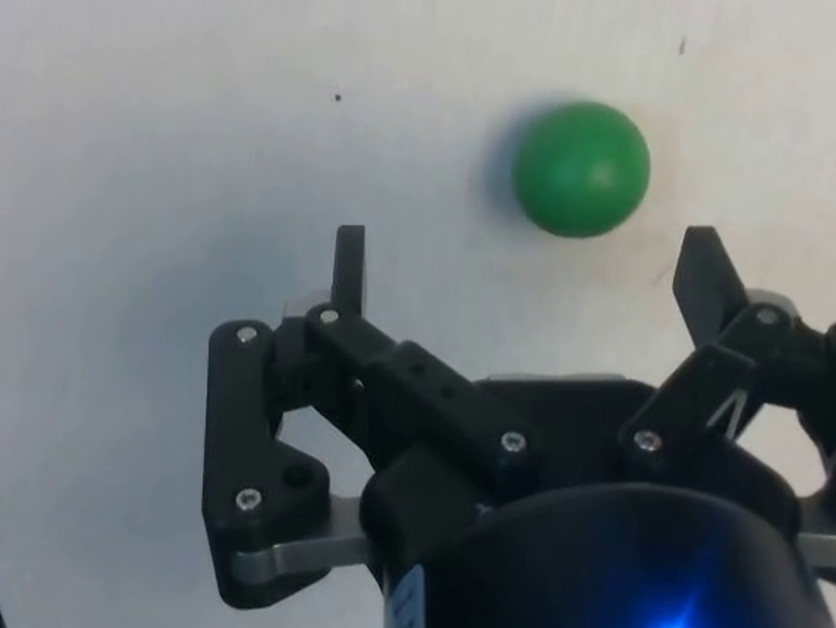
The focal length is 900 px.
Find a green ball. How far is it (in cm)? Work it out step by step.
Position in the image: (583, 168)
Endpoints: (511, 169), (650, 169)
Apparent span = 650 - 511 = 139 px
Actual span: about 4.4 cm
Depth = focal length * actual span / apparent span = 900 * 4.4 / 139 = 28.5 cm
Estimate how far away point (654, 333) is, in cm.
36.1
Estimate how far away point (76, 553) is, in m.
0.448
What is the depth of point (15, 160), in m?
0.324
